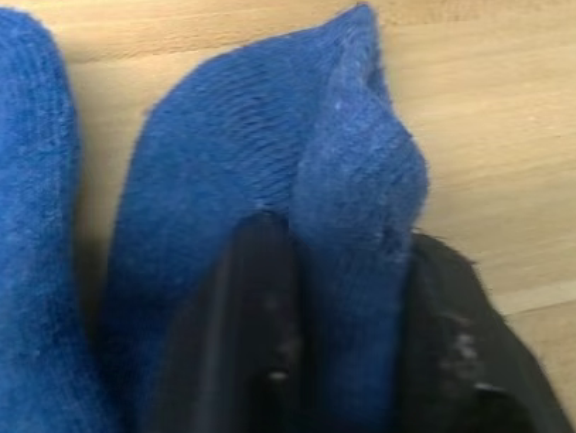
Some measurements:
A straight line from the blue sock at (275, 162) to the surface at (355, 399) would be 44 mm long.
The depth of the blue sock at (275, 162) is 102 mm.
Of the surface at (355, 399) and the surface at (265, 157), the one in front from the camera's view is the surface at (355, 399).
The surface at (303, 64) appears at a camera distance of 112 mm.
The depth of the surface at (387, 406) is 79 mm.
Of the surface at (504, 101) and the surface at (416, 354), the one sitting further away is the surface at (504, 101).
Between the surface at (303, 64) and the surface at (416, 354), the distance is 63 mm.
